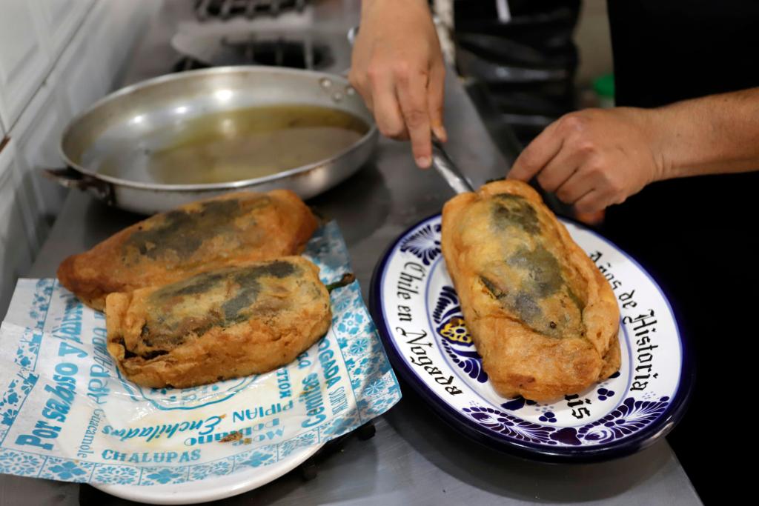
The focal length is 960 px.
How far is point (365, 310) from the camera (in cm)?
75.9
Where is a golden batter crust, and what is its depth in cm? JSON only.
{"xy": [190, 244], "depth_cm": 80.2}
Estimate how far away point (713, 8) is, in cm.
85.9
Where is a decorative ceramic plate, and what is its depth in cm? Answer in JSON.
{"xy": [519, 419], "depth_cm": 68.9}
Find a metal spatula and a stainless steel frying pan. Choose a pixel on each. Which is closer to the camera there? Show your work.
Metal spatula: pixel (448, 169), depth ≈ 84.4 cm
Stainless steel frying pan: pixel (190, 100), depth ≈ 102.7 cm
Depths: 84.4 < 102.7
Closer: metal spatula
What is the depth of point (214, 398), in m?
0.719
